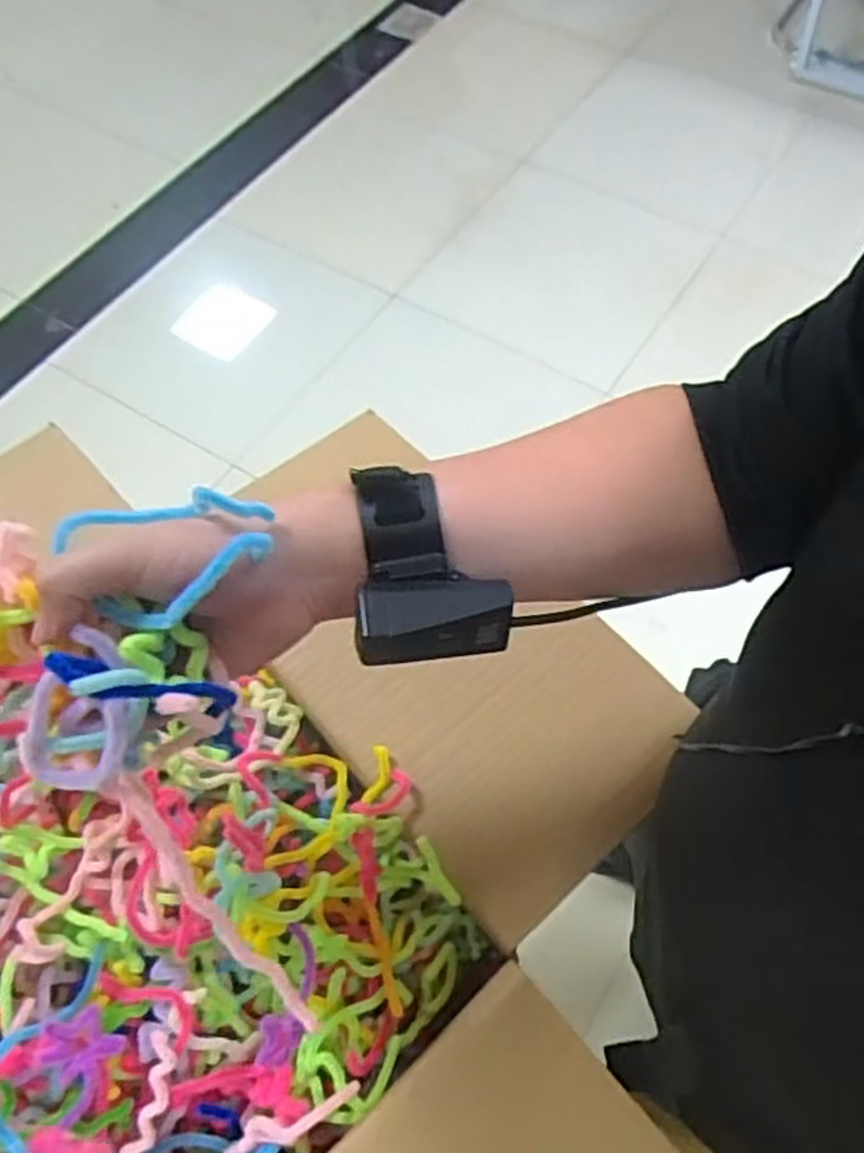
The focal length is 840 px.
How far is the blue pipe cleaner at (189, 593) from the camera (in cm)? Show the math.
Edges: (54, 553), (271, 508)
True size ≈ 9.0 cm
Size in the image = √((271 − 54)² + (553 − 508)²) = 222 px
Distance from the camera = focal length × true size ÷ size in the image = 840 × 9.0 ÷ 222 = 34.1 cm
